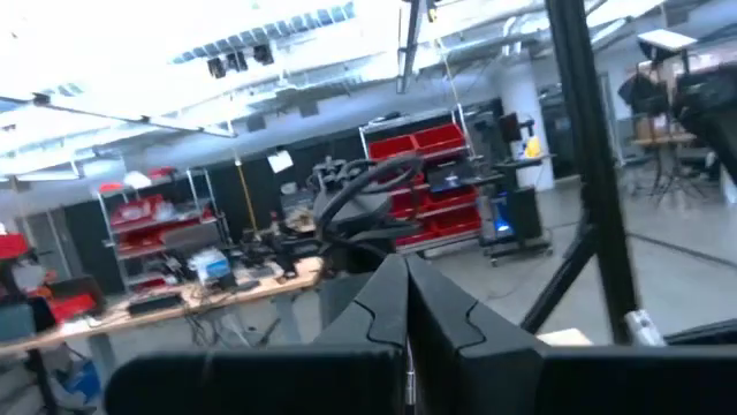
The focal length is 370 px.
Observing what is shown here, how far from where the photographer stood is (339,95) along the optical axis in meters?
4.76

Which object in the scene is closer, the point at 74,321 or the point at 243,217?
the point at 74,321

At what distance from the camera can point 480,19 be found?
4117 mm

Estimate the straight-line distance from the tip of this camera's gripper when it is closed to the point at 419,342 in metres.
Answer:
0.03

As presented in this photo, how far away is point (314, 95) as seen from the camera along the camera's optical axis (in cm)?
476.3

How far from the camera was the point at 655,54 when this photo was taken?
165.40 inches

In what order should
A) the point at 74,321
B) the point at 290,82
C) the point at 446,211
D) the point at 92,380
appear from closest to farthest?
the point at 74,321 < the point at 92,380 < the point at 446,211 < the point at 290,82

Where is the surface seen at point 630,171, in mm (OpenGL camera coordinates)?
(3361, 512, -4789)

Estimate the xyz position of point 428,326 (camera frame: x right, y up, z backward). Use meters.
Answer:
(0.011, -0.023, -0.074)

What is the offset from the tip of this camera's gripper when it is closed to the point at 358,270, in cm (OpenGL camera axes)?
(-2.1, -3.2, -20.9)

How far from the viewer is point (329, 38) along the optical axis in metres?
4.27

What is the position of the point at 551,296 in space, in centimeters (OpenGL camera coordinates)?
(25.4, -12.2, -52.5)

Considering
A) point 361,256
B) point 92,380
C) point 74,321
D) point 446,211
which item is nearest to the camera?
point 361,256

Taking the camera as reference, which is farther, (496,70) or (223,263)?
(496,70)

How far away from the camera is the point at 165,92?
4232mm

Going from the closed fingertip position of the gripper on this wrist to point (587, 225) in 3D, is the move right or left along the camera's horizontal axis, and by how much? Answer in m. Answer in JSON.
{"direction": "right", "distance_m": 0.293}

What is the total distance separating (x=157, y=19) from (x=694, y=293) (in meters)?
4.76

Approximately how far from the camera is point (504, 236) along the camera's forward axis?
4.03 m

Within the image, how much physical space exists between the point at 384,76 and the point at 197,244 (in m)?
3.06

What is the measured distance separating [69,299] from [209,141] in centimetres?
289.0

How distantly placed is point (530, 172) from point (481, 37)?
6.061 feet

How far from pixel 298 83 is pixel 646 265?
13.236ft

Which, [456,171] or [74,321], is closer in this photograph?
[74,321]

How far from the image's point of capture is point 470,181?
408.8cm

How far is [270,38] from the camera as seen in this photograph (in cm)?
382.6

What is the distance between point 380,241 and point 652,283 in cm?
322.1

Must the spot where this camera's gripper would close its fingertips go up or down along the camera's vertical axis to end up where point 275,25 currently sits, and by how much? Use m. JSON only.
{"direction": "up", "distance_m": 1.872}
